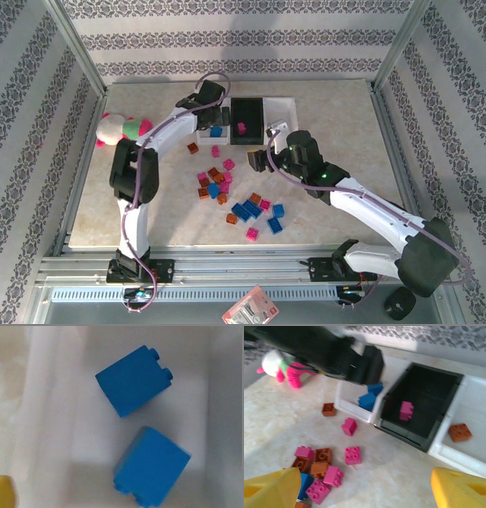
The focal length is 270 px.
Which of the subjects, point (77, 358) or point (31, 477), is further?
point (77, 358)

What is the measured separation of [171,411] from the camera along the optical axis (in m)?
0.202

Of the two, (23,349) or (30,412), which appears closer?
(30,412)

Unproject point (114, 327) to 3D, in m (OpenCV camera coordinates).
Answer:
(-0.005, -0.070, 0.207)

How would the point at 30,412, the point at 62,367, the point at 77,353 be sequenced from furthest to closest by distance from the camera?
1. the point at 77,353
2. the point at 62,367
3. the point at 30,412

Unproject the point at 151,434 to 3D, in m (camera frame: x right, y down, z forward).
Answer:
(0.019, 0.011, 0.168)

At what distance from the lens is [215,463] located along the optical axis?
0.590 feet

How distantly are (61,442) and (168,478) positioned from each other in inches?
2.71

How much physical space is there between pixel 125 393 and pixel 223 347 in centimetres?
7.6

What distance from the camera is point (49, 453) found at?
5.82 inches

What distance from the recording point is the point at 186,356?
205 millimetres

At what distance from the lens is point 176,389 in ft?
0.666

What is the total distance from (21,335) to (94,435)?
0.095 m

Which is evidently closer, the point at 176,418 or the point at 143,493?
the point at 143,493

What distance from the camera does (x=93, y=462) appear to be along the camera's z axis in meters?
0.200

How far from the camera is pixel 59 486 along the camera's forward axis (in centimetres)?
17.6

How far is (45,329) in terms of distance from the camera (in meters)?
0.128

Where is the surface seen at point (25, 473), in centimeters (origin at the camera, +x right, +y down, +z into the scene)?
(-4.2, 2.4, 12.5)

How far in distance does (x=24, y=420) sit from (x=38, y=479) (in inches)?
1.21

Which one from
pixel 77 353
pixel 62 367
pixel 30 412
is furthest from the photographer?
pixel 77 353

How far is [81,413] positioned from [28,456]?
0.081 metres

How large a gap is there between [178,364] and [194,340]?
2.3 centimetres

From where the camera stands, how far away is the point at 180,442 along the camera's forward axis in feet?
0.657
